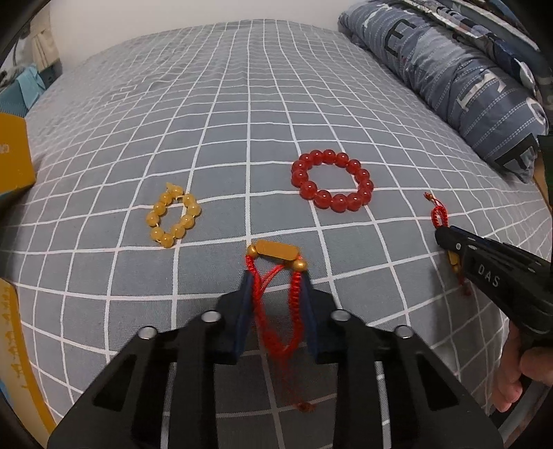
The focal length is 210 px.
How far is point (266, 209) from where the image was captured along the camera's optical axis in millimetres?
154

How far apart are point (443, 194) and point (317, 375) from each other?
228mm

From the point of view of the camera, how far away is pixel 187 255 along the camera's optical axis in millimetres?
129

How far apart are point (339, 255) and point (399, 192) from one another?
10.3 cm

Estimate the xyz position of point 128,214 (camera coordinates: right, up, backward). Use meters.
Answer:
(-0.117, 0.010, -0.141)

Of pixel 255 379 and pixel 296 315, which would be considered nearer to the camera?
pixel 255 379

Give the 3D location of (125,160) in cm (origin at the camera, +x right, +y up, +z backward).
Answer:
(-15.7, 7.0, -17.6)

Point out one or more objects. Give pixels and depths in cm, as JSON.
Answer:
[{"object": "grey checked bedsheet", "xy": [242, 104], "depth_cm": 25.3}]

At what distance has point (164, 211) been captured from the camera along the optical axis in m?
0.145

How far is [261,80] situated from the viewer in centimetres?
31.6

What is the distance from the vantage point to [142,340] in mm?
58

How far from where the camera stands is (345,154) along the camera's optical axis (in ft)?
0.622

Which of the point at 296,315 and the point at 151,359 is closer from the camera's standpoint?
the point at 151,359

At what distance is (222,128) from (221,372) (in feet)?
0.732

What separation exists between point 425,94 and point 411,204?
0.491 metres

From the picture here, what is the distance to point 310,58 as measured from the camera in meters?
0.440

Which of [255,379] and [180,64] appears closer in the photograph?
[255,379]

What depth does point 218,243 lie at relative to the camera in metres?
0.136
